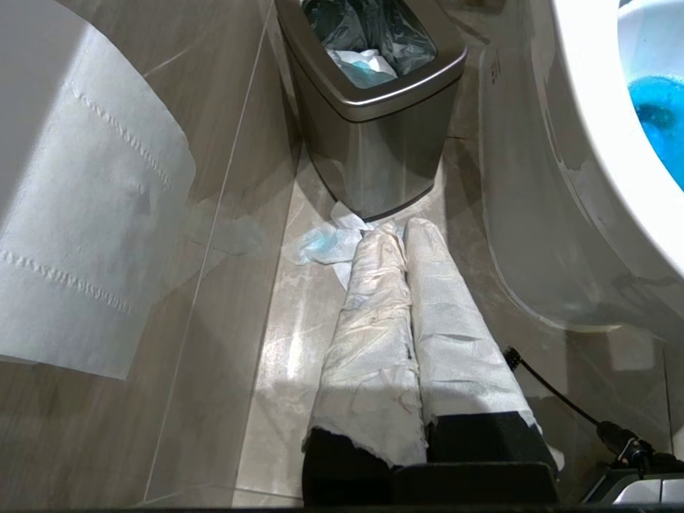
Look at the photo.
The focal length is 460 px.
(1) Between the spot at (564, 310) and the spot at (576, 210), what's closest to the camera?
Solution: The spot at (576, 210)
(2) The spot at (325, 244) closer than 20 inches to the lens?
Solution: No
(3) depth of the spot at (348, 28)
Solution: ~25.7 inches
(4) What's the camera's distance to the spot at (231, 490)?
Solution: ~24.2 inches
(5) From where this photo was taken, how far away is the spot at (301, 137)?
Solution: ~31.8 inches
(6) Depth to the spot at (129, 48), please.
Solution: ~12.5 inches
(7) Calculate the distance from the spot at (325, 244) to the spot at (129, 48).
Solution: ~18.4 inches
